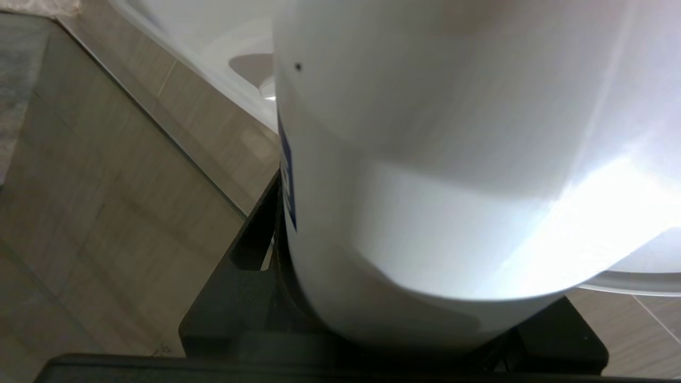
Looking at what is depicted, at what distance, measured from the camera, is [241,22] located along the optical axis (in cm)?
23.5

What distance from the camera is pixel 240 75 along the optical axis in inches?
10.08

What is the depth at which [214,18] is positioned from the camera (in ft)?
0.788

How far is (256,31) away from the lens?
0.775ft
